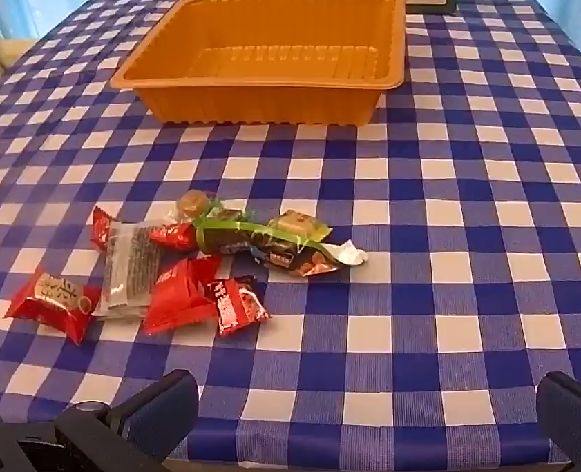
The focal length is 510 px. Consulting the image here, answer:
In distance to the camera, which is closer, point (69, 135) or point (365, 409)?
point (365, 409)

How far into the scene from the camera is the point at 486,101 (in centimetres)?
49.3

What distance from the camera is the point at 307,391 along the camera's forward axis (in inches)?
11.56

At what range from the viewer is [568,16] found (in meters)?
0.868

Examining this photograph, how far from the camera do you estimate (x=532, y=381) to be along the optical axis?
27.4 centimetres

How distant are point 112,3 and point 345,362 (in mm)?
811

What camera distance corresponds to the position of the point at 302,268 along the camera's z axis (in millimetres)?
345

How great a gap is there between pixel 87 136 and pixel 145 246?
0.223 m

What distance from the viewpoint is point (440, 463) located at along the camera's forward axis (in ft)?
0.791

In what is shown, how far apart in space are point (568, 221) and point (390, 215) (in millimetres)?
144

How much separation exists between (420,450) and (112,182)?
353 mm

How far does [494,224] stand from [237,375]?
22.0cm

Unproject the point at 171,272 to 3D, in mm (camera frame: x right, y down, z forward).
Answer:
(-80, 24, 338)

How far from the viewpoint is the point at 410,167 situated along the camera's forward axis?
1.408 ft

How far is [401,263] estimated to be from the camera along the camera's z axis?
0.354 metres

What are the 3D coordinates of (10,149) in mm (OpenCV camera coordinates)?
(-326, -100, 528)

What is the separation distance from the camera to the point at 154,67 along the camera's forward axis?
0.520 meters

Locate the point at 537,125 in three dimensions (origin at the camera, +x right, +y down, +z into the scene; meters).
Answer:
(0.239, -0.112, 0.457)

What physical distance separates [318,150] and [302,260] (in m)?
0.148

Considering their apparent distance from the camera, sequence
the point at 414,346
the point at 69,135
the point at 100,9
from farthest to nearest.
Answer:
the point at 100,9, the point at 69,135, the point at 414,346

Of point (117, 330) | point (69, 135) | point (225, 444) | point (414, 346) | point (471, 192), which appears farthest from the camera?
point (69, 135)

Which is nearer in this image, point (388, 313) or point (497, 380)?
point (497, 380)

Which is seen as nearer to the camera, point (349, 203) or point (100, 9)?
point (349, 203)
